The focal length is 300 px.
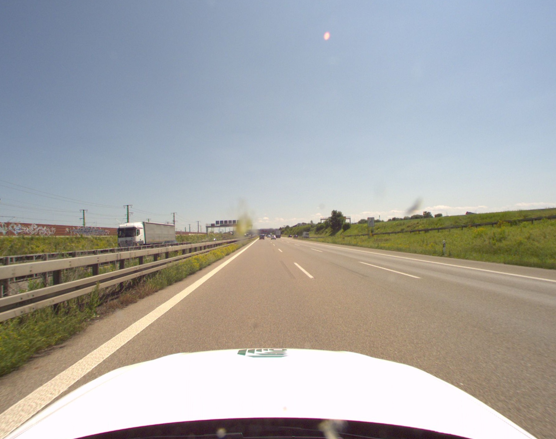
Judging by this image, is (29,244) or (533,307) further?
(29,244)

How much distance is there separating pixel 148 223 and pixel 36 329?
38960mm

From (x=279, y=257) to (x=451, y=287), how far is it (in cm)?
1284

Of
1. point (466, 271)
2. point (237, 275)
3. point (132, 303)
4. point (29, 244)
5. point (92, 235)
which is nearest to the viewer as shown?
point (132, 303)

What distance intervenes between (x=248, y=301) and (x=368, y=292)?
3.17 metres

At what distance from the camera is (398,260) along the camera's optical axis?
58.9 ft

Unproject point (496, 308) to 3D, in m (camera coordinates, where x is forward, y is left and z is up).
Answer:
(6.31, -4.35, -1.77)

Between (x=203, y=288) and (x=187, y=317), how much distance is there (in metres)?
2.94

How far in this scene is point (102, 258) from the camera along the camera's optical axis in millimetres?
6790

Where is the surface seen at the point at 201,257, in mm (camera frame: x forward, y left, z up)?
(14162, 3691, -1789)

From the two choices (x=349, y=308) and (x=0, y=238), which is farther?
(x=0, y=238)

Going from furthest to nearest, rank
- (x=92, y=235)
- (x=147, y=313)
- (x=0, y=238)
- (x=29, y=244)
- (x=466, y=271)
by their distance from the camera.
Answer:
(x=92, y=235) > (x=29, y=244) > (x=0, y=238) > (x=466, y=271) > (x=147, y=313)

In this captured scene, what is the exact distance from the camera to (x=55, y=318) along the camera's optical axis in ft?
12.9

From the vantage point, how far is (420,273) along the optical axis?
11.9 m

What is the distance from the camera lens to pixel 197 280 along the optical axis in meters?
10.2

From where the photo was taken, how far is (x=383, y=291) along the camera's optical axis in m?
7.98

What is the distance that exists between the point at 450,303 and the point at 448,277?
4612 millimetres

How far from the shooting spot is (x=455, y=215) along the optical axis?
199ft

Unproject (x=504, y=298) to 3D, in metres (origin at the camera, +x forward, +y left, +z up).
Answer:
(7.34, -5.23, -1.82)

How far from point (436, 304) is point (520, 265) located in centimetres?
1159

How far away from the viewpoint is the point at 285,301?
6.89m

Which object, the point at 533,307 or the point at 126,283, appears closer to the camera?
the point at 533,307

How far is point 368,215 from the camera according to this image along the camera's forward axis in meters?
55.0
